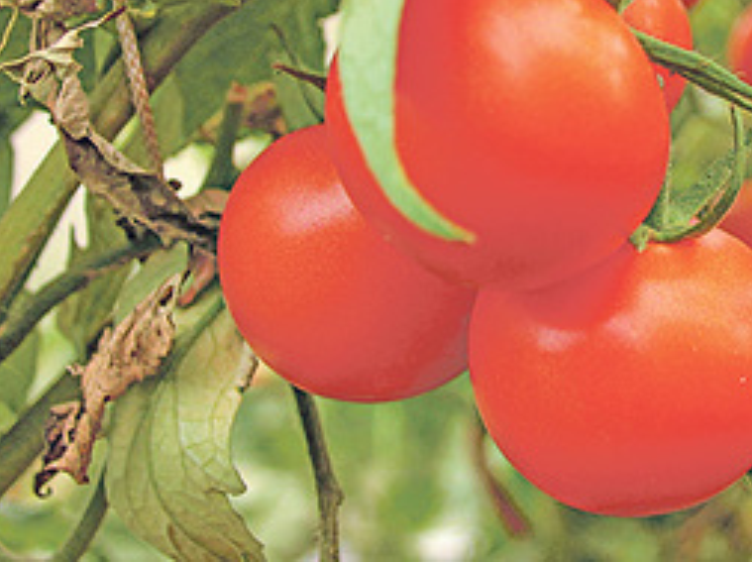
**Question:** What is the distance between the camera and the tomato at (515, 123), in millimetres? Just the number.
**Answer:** 355

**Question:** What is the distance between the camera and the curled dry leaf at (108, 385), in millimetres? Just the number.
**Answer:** 461

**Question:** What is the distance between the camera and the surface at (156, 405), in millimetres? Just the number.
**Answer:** 472

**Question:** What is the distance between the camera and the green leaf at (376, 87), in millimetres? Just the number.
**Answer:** 326

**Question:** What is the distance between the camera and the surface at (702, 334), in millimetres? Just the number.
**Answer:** 400

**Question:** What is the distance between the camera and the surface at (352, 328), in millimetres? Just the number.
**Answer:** 420

